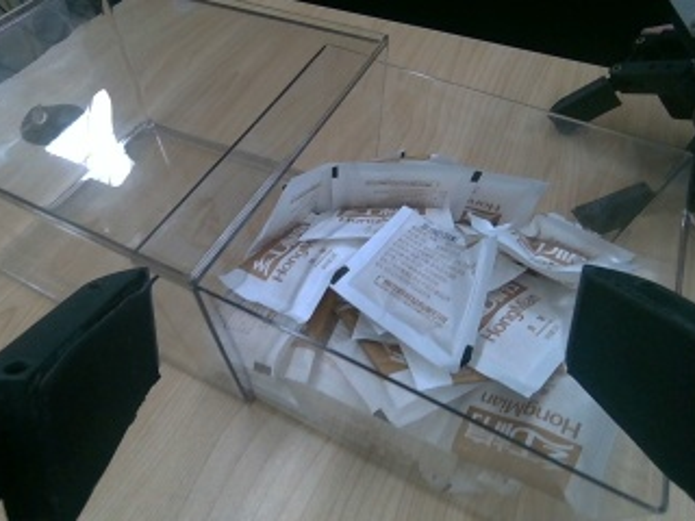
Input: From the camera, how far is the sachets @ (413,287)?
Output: Roughly 18.5 centimetres from the viewpoint.
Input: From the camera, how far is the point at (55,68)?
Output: Roughly 25.7 centimetres from the viewpoint.
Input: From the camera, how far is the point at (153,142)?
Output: Roughly 33.3 centimetres from the viewpoint.
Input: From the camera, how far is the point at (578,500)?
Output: Roughly 14.1 centimetres from the viewpoint.
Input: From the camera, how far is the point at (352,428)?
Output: Roughly 19.2 centimetres from the viewpoint.
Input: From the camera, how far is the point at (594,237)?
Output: Roughly 20.4 centimetres from the viewpoint.
